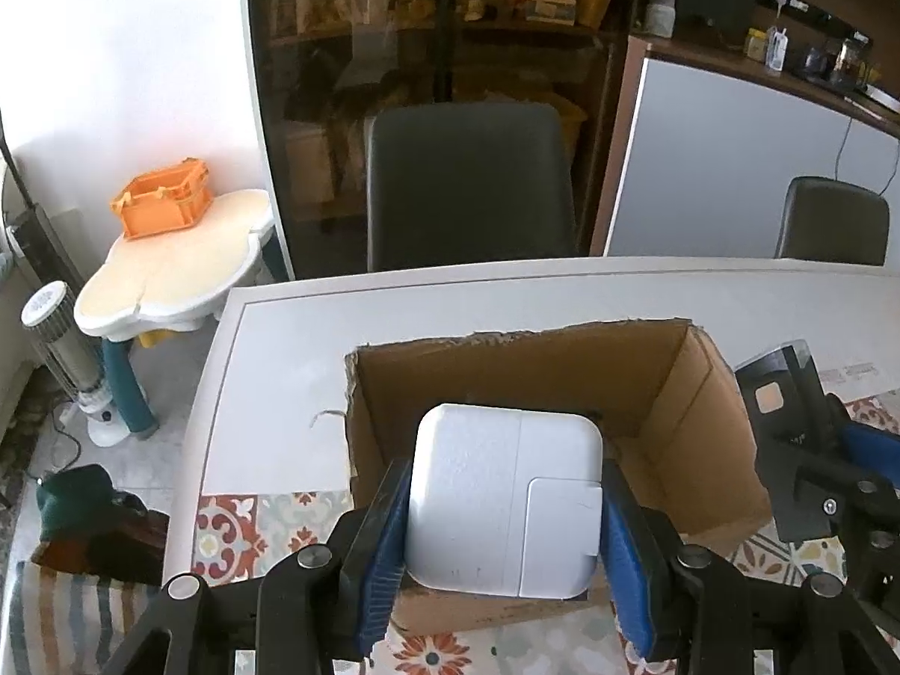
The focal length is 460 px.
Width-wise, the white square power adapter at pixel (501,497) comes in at 43 mm.
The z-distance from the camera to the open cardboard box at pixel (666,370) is 333 mm.
